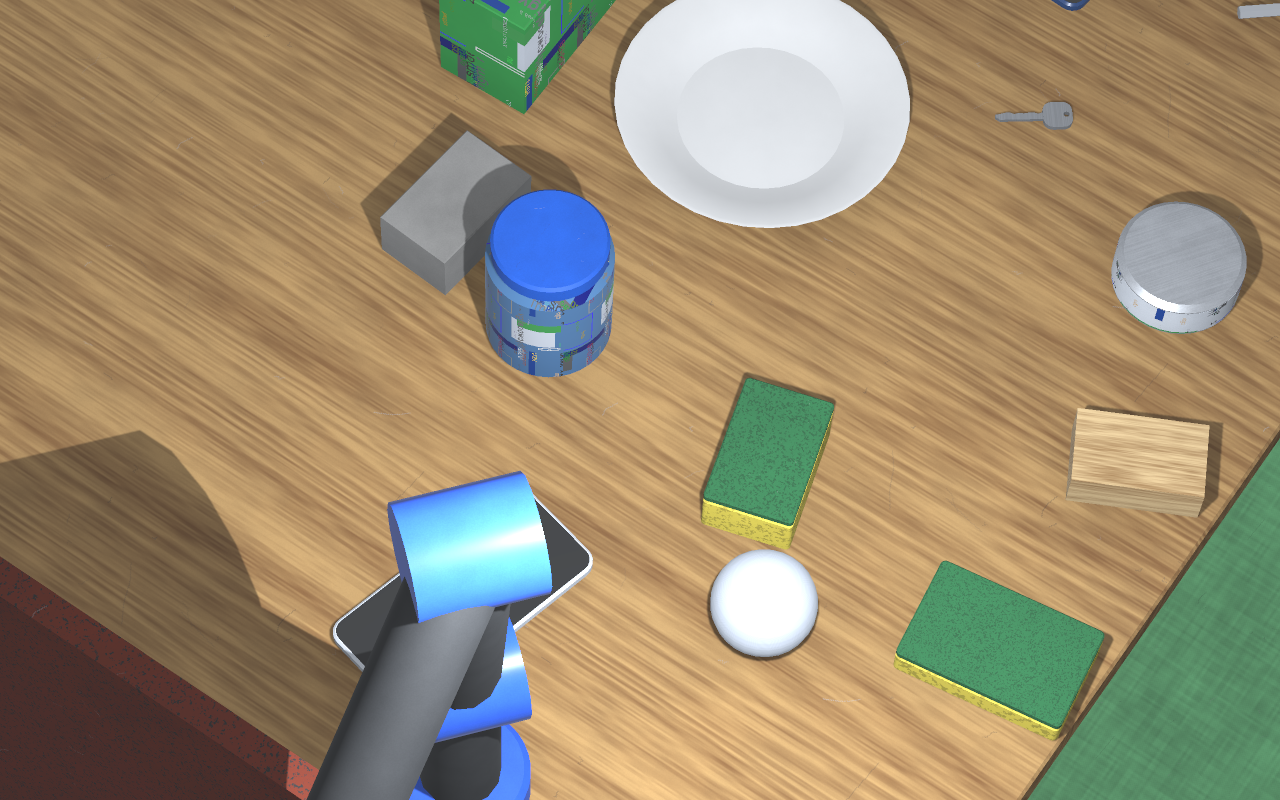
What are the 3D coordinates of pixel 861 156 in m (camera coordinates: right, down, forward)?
(0.148, -0.162, 2.543)

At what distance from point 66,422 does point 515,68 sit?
37.7cm

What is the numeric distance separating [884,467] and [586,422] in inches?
7.62

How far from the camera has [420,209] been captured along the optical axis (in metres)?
2.477

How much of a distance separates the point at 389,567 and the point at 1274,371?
0.591 m

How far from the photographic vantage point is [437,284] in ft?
8.172

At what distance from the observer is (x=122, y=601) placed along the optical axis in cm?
238.3

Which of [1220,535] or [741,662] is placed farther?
[1220,535]

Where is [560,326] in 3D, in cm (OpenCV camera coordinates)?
(-5.0, -4.6, 240.5)

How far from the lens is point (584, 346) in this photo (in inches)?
96.11

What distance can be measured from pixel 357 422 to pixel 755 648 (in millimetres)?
307

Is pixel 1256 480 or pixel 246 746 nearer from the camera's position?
pixel 246 746

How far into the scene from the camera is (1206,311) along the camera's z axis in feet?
8.113

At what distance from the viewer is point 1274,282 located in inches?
99.22

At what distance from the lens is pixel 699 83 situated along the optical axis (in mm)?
2577

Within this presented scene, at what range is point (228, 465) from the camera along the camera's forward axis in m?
2.431

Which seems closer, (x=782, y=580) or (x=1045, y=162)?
(x=782, y=580)
